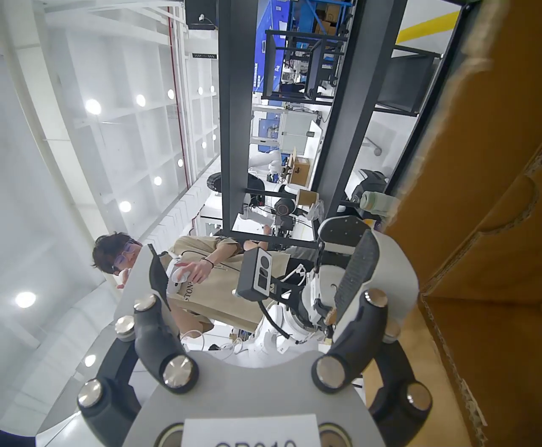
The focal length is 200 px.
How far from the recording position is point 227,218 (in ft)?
2.171

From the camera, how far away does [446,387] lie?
0.146m

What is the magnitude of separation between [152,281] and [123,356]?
2.9 centimetres

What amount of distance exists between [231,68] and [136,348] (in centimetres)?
55.5

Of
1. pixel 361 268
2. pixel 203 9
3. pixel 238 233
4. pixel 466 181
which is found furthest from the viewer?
pixel 203 9

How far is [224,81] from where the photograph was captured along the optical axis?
460 mm

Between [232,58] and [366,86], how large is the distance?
1.025 feet

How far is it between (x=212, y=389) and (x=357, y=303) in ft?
0.178

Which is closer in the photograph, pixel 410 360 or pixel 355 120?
pixel 410 360

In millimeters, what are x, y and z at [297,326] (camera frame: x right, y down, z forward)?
(48, 164, 307)

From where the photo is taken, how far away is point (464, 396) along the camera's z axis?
135 millimetres

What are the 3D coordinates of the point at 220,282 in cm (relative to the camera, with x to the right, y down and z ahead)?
(-18.2, 26.4, 84.2)

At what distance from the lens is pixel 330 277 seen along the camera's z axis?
252 millimetres

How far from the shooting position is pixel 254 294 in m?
0.247

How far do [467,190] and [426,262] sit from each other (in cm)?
7.5

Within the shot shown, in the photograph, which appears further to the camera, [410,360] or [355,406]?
[410,360]

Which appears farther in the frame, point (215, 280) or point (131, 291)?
point (215, 280)

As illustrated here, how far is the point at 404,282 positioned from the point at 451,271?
16.4 cm

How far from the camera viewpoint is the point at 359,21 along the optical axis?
1.811 ft

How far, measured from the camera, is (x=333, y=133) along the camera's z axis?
0.728 m

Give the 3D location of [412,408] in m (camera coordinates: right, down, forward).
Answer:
(0.046, 0.058, 0.057)

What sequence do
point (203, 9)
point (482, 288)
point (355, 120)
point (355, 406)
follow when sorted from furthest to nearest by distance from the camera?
point (203, 9) > point (355, 120) > point (482, 288) > point (355, 406)

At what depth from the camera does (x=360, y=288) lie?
0.079 meters
